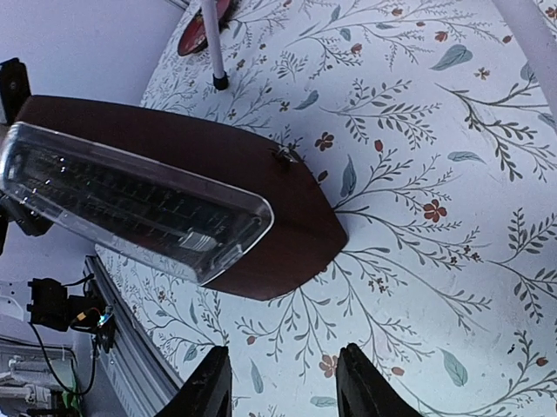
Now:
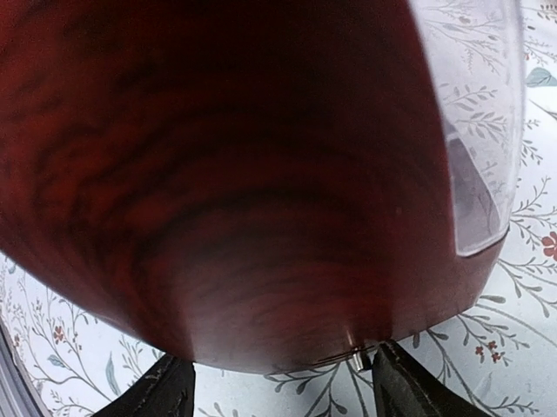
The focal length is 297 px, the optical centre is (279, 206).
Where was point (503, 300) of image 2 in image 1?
[388, 250]
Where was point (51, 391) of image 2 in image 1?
[159, 334]
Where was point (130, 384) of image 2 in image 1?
[202, 315]
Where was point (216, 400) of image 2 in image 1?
[242, 315]
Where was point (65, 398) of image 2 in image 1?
[167, 335]
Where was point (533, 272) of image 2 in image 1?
[412, 231]
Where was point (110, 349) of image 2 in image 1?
[191, 297]
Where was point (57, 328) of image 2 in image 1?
[161, 292]
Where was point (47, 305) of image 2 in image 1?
[153, 280]
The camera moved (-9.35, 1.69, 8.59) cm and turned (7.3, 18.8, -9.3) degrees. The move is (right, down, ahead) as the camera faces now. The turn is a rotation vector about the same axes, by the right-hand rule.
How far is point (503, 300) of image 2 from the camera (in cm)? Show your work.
Same point in image 1: (388, 250)
Lens distortion: too large to triangulate
Depth ≈ 9.7 cm
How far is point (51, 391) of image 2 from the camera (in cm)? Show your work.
Same point in image 1: (159, 334)
Lens distortion: too large to triangulate
Depth ≈ 15.3 cm
